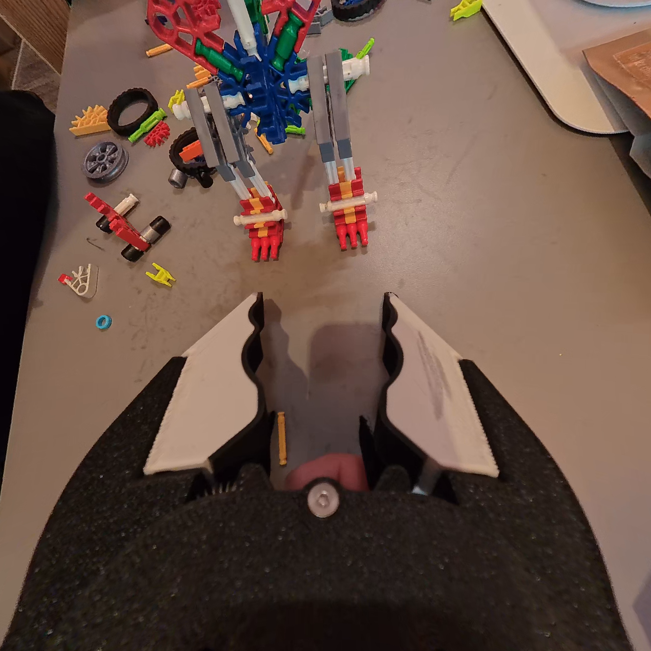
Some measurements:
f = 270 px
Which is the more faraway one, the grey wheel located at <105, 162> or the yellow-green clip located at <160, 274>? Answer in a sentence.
Between the grey wheel located at <105, 162> and the yellow-green clip located at <160, 274>, the one lying at greater depth is the grey wheel.

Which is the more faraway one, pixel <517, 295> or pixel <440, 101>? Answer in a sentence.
Between pixel <517, 295> and pixel <440, 101>, the one lying at greater depth is pixel <440, 101>.

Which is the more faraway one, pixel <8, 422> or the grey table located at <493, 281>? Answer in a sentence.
Between pixel <8, 422> and the grey table located at <493, 281>, the one lying at greater depth is pixel <8, 422>.

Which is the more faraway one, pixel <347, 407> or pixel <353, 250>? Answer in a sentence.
Between pixel <347, 407> and pixel <353, 250>, the one lying at greater depth is pixel <353, 250>.

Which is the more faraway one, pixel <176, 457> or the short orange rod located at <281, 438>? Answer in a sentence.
Between pixel <176, 457> and the short orange rod located at <281, 438>, the one lying at greater depth is the short orange rod located at <281, 438>.

